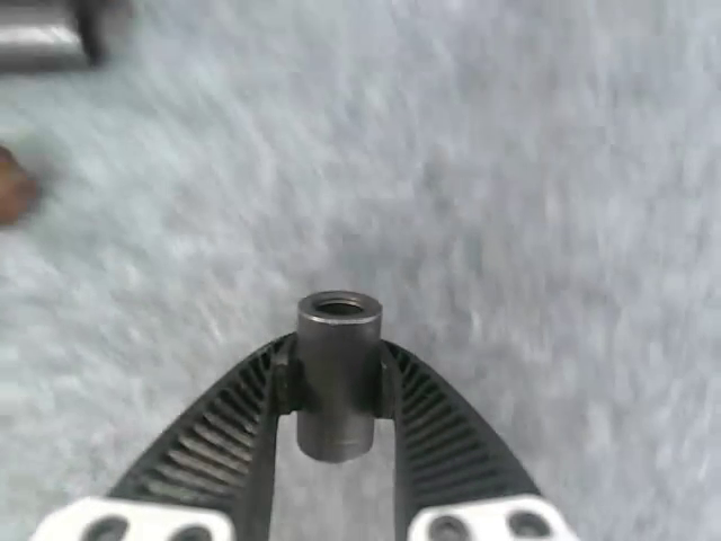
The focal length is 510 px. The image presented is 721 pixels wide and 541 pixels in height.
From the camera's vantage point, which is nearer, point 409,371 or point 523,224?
point 409,371

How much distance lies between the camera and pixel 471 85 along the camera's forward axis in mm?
132

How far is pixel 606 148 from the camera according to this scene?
0.138 m

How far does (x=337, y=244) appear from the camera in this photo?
13.2 cm

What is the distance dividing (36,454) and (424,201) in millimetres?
117

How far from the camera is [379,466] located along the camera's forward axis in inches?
5.43

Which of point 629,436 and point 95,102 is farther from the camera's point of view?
point 629,436

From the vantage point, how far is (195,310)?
13.0 centimetres

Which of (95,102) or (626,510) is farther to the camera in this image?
(626,510)

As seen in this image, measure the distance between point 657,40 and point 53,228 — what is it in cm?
16.4

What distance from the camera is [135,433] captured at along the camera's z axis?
0.424 feet

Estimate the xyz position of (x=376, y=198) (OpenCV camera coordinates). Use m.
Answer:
(0.001, -0.019, 0.132)

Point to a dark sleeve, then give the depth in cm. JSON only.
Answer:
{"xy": [338, 343], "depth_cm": 10.7}

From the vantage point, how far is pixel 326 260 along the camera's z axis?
13.2 centimetres

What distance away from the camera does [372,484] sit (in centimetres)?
13.8

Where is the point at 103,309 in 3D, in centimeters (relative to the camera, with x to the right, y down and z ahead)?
(-6.7, 1.0, 12.7)

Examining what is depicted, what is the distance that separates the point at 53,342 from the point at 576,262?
137 mm

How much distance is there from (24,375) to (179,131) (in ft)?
0.235
